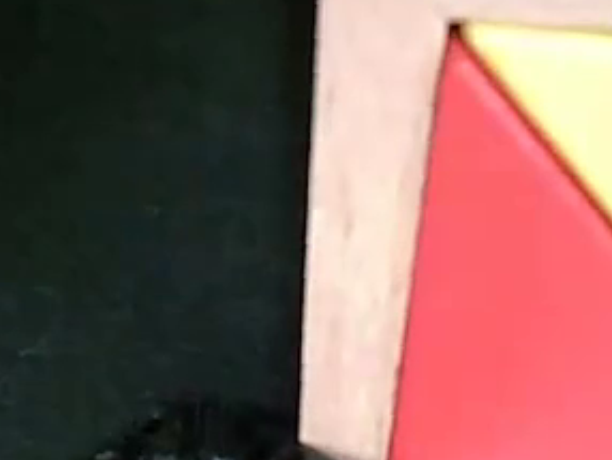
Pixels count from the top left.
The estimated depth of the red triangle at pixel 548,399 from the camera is 11 centimeters.
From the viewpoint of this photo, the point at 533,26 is 9 centimeters away.
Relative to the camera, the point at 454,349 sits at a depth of 11 centimeters.
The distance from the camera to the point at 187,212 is 11 centimeters.
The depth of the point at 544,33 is 9 centimeters.
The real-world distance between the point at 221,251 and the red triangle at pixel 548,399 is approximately 4 centimeters.
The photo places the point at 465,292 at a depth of 11 centimeters.
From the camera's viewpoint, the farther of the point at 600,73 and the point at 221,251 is the point at 221,251.
